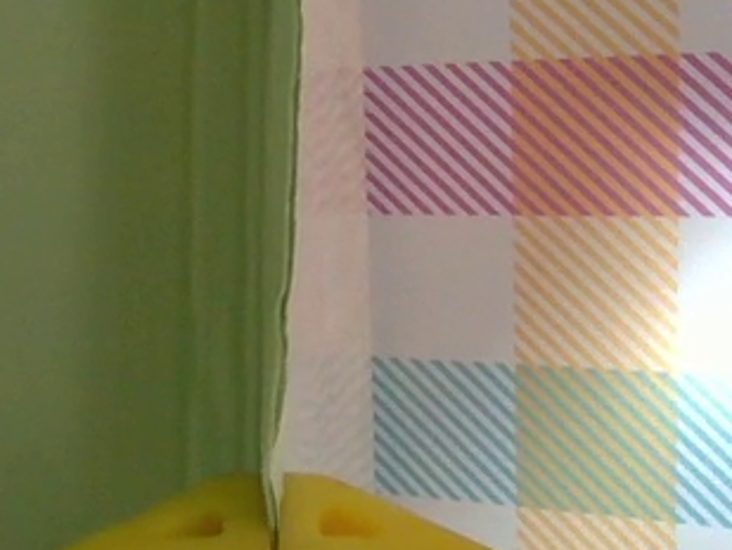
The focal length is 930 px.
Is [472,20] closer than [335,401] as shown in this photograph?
No

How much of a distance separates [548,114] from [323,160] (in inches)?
5.93

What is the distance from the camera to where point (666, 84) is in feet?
1.682

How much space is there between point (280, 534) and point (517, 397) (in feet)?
1.641

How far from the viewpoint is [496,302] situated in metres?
0.559

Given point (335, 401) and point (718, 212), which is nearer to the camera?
point (335, 401)

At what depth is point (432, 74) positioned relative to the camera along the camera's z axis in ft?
1.762

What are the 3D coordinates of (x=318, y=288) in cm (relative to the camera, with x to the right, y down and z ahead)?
(-2.3, 0.6, 44.4)

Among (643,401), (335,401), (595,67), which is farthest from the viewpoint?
(643,401)

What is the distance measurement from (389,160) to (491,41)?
0.294 ft

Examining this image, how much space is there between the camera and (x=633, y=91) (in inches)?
20.35

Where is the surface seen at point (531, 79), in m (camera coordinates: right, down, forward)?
(0.092, -0.110, 0.526)

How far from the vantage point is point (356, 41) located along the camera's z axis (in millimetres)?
503

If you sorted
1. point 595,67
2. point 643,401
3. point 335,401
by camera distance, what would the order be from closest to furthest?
point 335,401
point 595,67
point 643,401

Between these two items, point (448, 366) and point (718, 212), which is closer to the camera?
point (718, 212)

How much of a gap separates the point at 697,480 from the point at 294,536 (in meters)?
0.522

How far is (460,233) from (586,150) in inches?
3.33

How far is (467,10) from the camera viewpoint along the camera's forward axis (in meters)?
0.525

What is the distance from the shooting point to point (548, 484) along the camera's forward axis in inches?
22.74

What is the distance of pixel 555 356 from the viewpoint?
55.9cm

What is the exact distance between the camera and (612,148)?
20.71 inches

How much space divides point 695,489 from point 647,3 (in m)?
0.272

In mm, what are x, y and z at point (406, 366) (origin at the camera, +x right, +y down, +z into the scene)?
(23, 54, 579)
